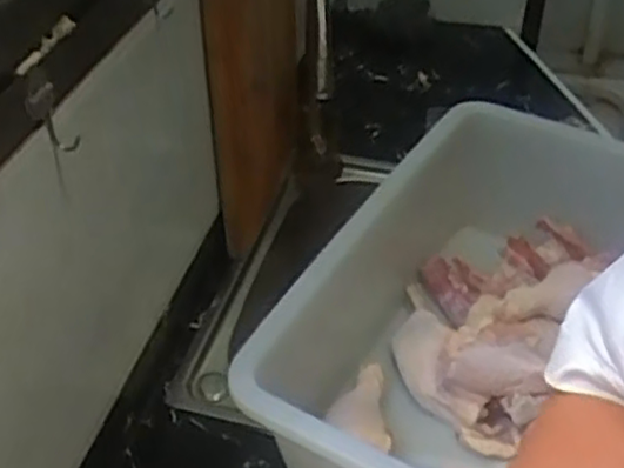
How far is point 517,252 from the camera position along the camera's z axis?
806 mm

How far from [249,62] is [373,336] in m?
0.295

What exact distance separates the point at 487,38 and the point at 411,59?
108 millimetres

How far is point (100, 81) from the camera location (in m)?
0.558

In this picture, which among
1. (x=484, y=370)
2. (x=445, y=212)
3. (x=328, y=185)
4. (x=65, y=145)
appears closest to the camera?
(x=65, y=145)

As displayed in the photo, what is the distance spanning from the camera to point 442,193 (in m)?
0.801

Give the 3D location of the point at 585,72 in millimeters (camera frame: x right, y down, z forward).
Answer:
(571, -339, 1710)

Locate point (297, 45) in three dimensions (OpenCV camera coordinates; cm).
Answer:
(-1.4, -19.4, 82.4)

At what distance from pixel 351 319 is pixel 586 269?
21.8 cm

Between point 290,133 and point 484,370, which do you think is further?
point 290,133

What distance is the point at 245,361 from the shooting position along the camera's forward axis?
2.010 ft

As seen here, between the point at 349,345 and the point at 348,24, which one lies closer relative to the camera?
the point at 349,345

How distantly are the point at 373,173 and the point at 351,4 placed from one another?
0.224 metres

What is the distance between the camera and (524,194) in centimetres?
86.3

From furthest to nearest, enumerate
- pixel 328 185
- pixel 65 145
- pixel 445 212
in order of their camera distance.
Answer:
pixel 328 185 → pixel 445 212 → pixel 65 145

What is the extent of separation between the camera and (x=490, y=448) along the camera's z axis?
2.394 ft

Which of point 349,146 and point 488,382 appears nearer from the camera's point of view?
point 488,382

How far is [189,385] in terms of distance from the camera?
797 millimetres

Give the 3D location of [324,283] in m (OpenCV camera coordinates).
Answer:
(0.011, 0.042, 0.695)

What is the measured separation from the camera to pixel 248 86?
0.761 meters

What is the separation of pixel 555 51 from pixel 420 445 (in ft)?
3.889

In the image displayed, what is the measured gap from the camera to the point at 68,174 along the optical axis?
550 millimetres

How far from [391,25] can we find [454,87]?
12.1cm
